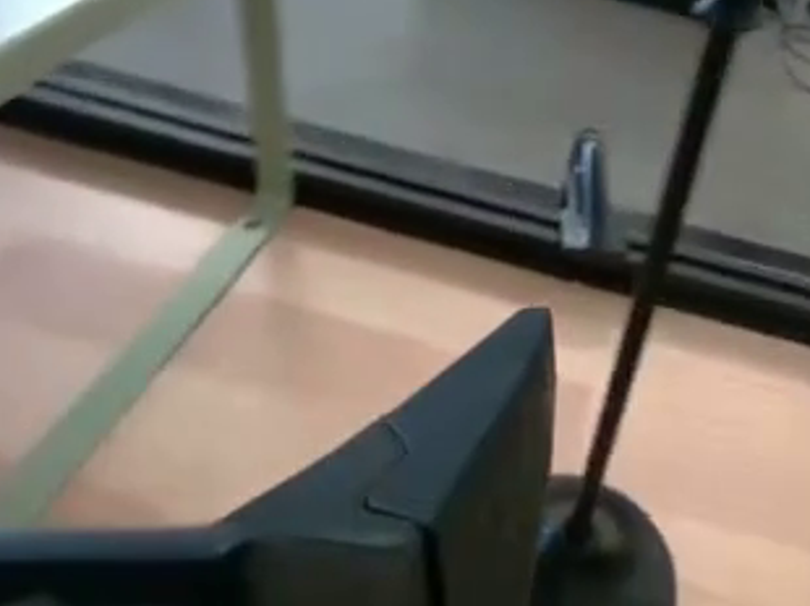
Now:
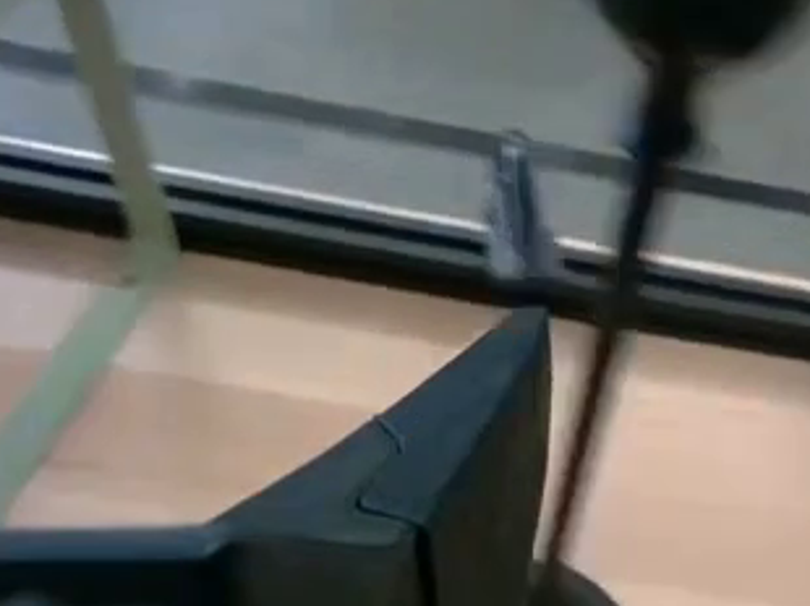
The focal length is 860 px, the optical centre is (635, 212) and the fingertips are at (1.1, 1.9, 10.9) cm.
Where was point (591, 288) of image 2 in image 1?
[638, 264]
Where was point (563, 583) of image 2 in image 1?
[608, 497]
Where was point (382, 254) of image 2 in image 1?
[465, 220]
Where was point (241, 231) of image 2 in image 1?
[349, 191]
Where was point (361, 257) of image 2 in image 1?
[447, 221]
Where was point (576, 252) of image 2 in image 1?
[630, 235]
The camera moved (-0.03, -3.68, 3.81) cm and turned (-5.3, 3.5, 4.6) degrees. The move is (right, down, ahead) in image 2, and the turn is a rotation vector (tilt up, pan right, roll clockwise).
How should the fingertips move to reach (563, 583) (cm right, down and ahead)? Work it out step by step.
Same point in image 1: (608, 497)
Lens distortion: small
Corrected for the turn = (608, 497) rotated by (5.3, -3.5, -4.6) degrees = (576, 415)
Parallax in y = 415 - 583 = -168 px
Pixels from centre = 415 - 212 = 203 px
Depth = (focal length · move down - pixels from centre · move ahead) / parallax = (860 · (-3.68) - 203 · 3.81) / (-168) = (-3164.8 - 773.43) / (-168) = -3938.23 / (-168) = 23.4 cm
Right of the camera = (x - centre x) · depth / focal length = (563 - 635) · 23.4 / 860 = -2.0 cm
Down from the camera = (y - centre y) · depth / focal length = (583 - 212) · 23.4 / 860 = 10.1 cm
From the fingertips = (right, down, depth) - fingertips = (-2.0, 10.1, 23.4) - (1.1, 1.9, 10.9) = (-3.1, 8.2, 12.5) cm
Between the fingers? no
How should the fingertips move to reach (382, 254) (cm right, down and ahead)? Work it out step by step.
Same point in image 1: (465, 220)
Lens distortion: small
Corrected for the turn = (465, 220) rotated by (5.3, -3.5, -4.6) degrees = (407, 156)
Parallax in y = 156 - 254 = -98 px
Pixels from centre = 156 - 212 = -56 px
Depth = (focal length · move down - pixels from centre · move ahead) / parallax = (860 · (-3.68) - (-56) · 3.81) / (-98) = (-3164.8 - (-213.36)) / (-98) = -2951.44 / (-98) = 30.1 cm
Right of the camera = (x - centre x) · depth / focal length = (382 - 635) · 30.1 / 860 = -8.9 cm
Down from the camera = (y - centre y) · depth / focal length = (254 - 212) · 30.1 / 860 = 1.5 cm
From the fingertips = (right, down, depth) - fingertips = (-8.9, 1.5, 30.1) - (1.1, 1.9, 10.9) = (-10.0, -0.4, 19.2) cm
Between the fingers? no
